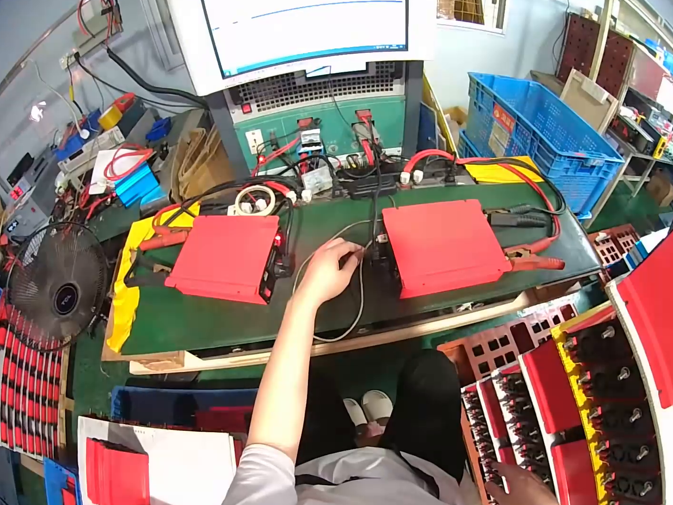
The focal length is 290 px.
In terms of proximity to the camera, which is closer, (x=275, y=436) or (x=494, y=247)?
(x=275, y=436)

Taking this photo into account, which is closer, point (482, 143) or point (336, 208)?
point (336, 208)

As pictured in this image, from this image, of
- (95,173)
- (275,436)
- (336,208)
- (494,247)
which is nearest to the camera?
(275,436)

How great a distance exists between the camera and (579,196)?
748mm

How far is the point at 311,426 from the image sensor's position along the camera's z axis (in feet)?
2.14

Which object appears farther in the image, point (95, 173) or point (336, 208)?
point (95, 173)

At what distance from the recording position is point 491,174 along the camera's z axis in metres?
0.69

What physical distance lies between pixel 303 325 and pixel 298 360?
5.5 centimetres

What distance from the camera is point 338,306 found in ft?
1.62

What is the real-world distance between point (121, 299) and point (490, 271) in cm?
77.5

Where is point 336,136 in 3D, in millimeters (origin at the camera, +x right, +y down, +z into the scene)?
(-3, -345, 823)

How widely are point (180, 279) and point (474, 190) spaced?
2.235ft

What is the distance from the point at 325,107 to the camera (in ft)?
2.38

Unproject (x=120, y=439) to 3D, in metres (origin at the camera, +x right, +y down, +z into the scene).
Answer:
(-0.676, 0.543, 0.566)

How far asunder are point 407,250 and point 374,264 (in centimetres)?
6.6

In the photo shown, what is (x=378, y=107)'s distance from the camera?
2.458 feet

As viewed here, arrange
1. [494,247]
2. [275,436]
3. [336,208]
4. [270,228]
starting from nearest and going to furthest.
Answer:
[275,436] < [494,247] < [270,228] < [336,208]

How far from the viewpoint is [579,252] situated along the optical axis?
0.51 meters

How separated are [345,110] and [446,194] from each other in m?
0.36

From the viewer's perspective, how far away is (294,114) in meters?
0.73

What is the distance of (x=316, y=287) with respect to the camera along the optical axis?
46.2cm

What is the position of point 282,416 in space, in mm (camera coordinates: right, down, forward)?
(-81, 235, 368)

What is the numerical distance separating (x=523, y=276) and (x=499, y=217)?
0.13 meters
